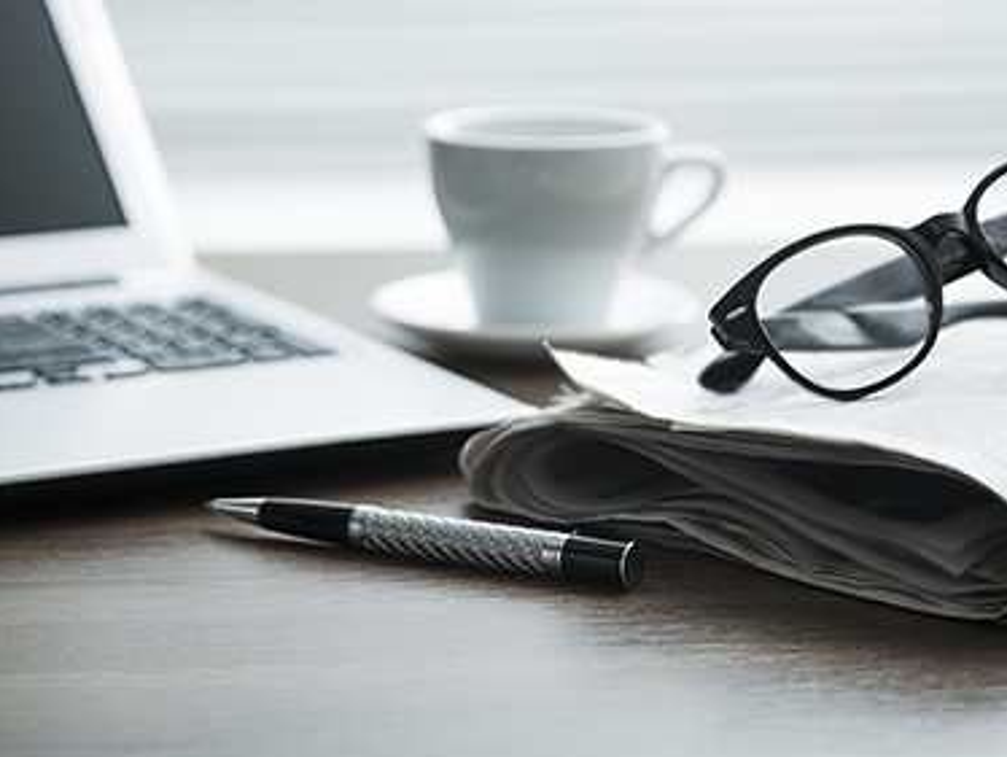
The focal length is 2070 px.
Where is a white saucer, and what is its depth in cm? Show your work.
Pixel: (464, 332)
Opposite edges: (372, 311), (693, 321)
Span in pixels = √((693 - 372)² + (321 - 311)²) = 321 px
Real span ≈ 12.9 cm
Depth = focal length · real span / span in pixels = 2070 · 12.9 / 321 = 83.2 cm
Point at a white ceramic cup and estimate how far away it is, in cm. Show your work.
Pixel: (556, 203)
Opposite edges: (445, 222), (725, 173)
Span in pixels = √((725 - 445)² + (222 - 173)²) = 284 px
Real span ≈ 10.9 cm
Depth = focal length · real span / span in pixels = 2070 · 10.9 / 284 = 79.4 cm
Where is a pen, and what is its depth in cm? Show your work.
Pixel: (445, 537)
Opposite edges: (208, 505), (644, 564)
Span in pixels = √((644 - 208)² + (564 - 505)²) = 440 px
Real span ≈ 12.4 cm
Depth = focal length · real span / span in pixels = 2070 · 12.4 / 440 = 58.3 cm
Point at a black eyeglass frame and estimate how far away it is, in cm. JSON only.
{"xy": [930, 262], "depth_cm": 62.3}
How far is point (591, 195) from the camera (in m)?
0.78
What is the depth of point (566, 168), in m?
0.77
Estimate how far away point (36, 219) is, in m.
0.79
